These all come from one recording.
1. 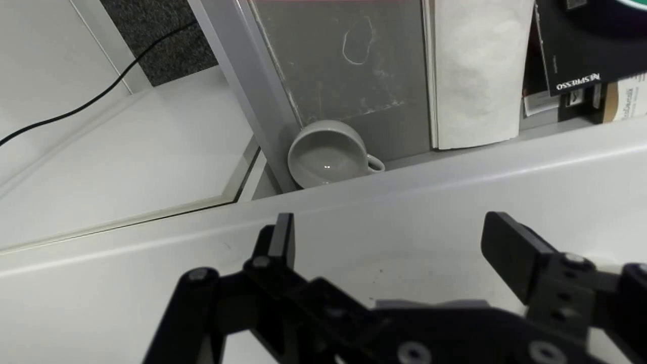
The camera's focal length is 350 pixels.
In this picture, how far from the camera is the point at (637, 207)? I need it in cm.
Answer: 24.3 cm
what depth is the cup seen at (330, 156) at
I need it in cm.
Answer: 44.8 cm
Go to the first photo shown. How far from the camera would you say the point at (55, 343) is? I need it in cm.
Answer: 45.0 cm
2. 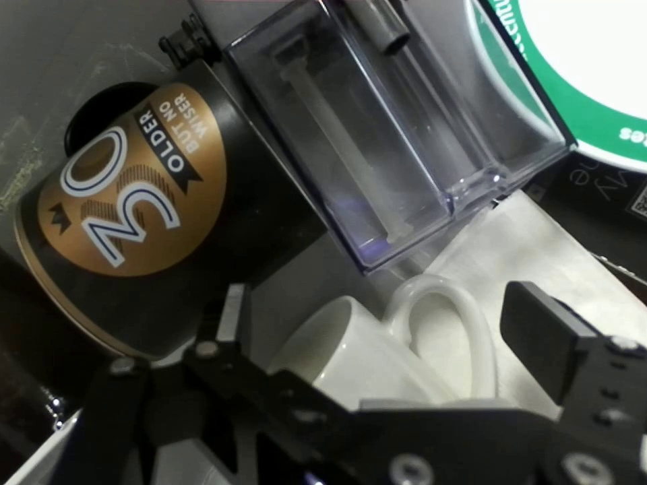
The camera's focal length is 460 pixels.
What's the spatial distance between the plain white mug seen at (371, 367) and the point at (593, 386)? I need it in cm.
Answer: 8.9 cm
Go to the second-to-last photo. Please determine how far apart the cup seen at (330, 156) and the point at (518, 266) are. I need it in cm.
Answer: 33.1 cm
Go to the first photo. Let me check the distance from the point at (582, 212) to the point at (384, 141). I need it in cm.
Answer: 24.0 cm
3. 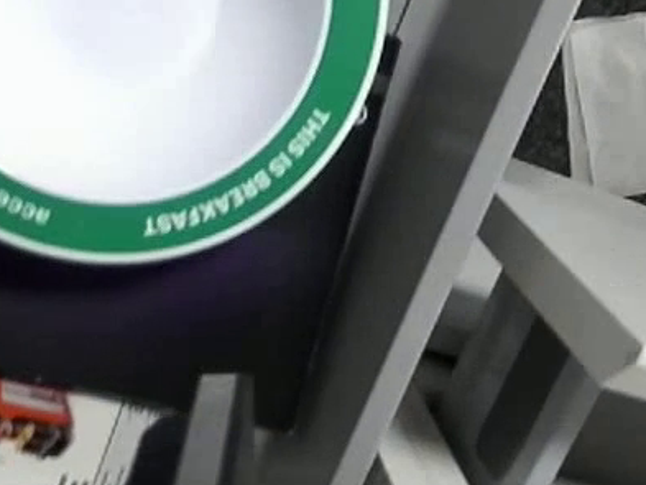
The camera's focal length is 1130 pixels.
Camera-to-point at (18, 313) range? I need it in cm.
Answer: 38.4 cm
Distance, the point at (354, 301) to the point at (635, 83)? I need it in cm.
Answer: 86.8 cm
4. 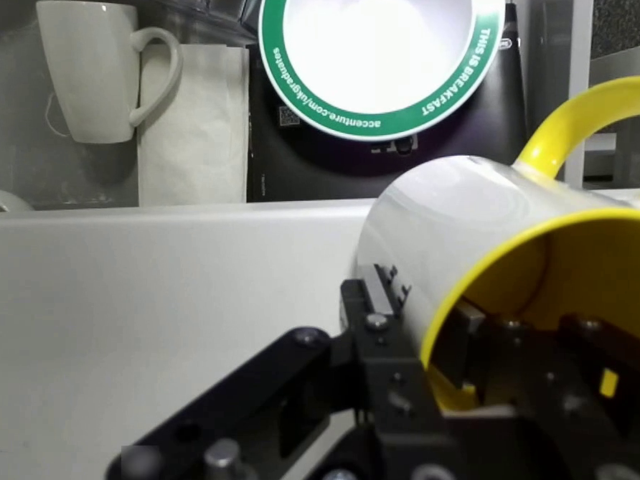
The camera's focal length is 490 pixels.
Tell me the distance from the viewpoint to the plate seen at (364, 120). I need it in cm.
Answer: 34.1 cm
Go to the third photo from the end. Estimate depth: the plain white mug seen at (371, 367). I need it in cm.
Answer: 17.9 cm
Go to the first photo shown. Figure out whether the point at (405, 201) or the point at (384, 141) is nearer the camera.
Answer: the point at (405, 201)
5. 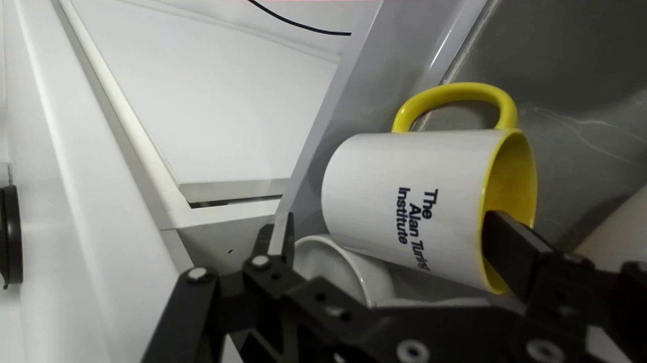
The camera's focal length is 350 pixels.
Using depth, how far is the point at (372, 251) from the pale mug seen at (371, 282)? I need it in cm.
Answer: 3.8 cm
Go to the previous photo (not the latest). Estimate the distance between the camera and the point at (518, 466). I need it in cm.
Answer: 8.2 cm
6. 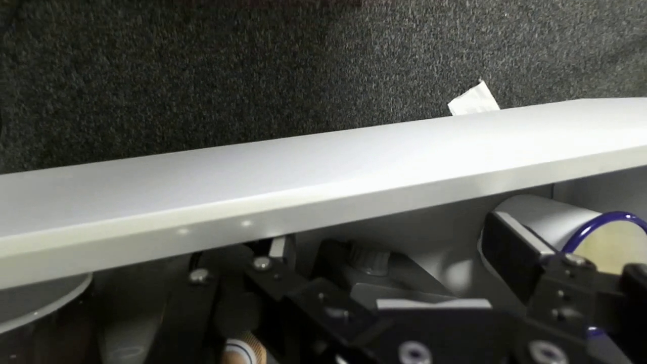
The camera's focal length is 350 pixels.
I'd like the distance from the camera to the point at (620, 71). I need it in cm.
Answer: 119.9 cm
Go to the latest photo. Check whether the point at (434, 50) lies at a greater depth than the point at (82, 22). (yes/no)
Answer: yes
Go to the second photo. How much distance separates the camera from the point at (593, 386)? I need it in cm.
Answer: 9.9 cm
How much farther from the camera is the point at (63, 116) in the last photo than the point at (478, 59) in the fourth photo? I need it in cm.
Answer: 47.0 cm
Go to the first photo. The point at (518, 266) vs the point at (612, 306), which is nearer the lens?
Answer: the point at (612, 306)
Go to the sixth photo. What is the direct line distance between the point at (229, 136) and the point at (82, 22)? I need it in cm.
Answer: 40.0 cm
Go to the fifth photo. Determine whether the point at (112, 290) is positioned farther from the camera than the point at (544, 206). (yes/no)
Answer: no
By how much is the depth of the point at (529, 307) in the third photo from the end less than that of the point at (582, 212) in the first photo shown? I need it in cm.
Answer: 4.2 cm
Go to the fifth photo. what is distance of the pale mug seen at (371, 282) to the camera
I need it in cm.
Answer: 23.3 cm
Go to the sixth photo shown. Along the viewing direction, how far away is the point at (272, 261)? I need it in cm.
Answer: 11.7 cm
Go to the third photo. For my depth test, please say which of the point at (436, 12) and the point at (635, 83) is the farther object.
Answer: the point at (635, 83)
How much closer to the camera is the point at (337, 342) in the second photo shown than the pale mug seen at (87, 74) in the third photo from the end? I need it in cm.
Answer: 18.0 cm
